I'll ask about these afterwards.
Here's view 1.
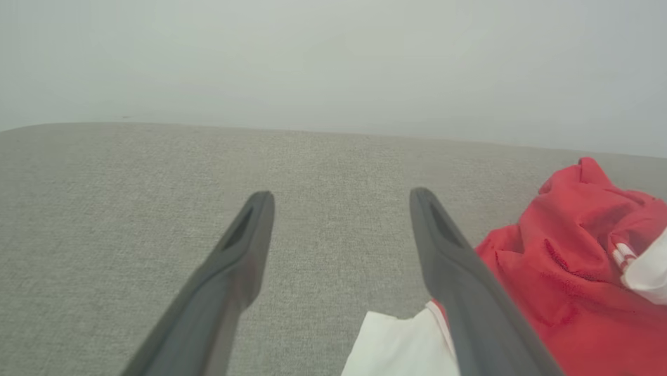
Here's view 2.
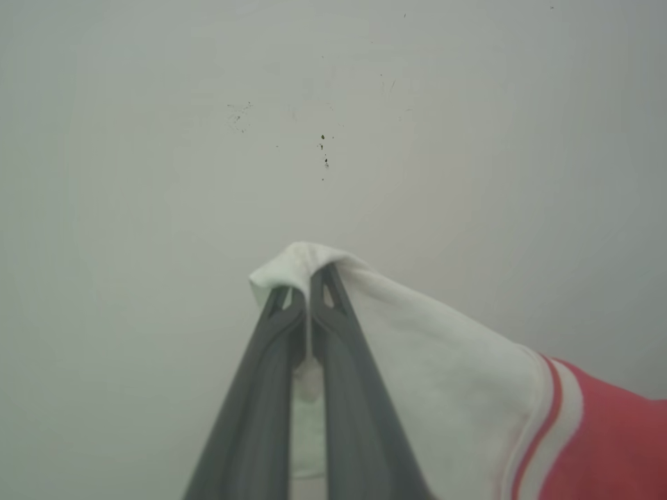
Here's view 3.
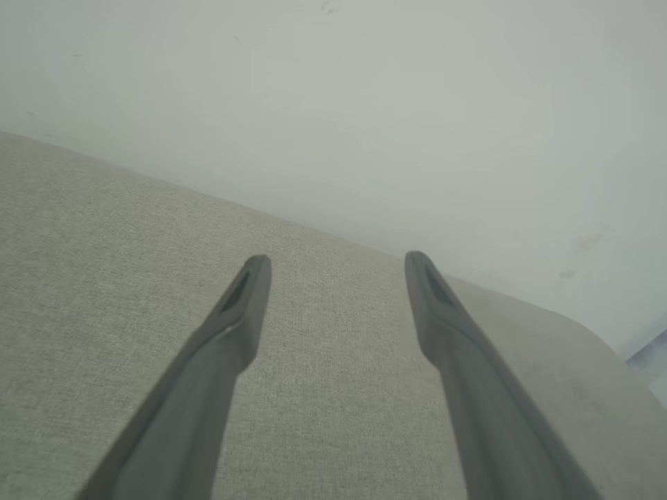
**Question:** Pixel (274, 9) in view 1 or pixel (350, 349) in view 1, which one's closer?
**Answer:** Pixel (350, 349) in view 1.

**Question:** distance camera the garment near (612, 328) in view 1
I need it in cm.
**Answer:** ~19.2 cm.

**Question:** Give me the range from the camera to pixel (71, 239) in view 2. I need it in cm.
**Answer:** ~37.6 cm.

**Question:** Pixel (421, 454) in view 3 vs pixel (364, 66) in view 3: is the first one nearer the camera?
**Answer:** Yes.

